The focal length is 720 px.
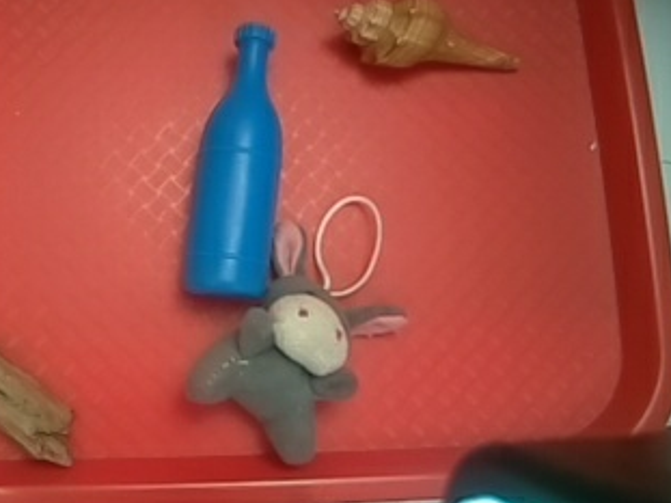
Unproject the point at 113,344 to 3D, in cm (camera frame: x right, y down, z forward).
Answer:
(-8.6, 3.7, 27.2)

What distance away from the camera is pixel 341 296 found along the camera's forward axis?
0.959 feet

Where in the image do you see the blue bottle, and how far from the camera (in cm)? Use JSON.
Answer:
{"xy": [236, 169], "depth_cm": 26.7}

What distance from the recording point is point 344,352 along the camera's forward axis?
10.34 inches

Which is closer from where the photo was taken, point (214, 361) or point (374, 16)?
point (214, 361)

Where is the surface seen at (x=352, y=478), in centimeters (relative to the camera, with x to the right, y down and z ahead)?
(0.7, 8.6, 27.4)

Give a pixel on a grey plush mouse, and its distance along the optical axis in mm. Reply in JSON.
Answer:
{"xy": [290, 348], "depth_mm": 254}

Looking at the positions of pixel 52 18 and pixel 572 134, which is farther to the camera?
pixel 572 134

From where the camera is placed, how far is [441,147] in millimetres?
318

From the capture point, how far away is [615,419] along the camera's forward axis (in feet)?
1.027

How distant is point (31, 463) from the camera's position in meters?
0.256

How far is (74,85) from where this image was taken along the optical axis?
0.284m

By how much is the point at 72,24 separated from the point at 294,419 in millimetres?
186

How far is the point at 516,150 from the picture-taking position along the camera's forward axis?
32.7cm

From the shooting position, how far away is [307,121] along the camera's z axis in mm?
305

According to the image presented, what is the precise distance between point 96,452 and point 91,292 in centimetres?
6.3

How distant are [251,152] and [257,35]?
0.163 feet

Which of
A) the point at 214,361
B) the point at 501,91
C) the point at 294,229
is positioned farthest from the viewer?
the point at 501,91

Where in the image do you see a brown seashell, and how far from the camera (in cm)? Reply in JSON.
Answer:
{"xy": [419, 35], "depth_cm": 29.5}

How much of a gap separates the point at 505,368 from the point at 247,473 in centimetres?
11.6
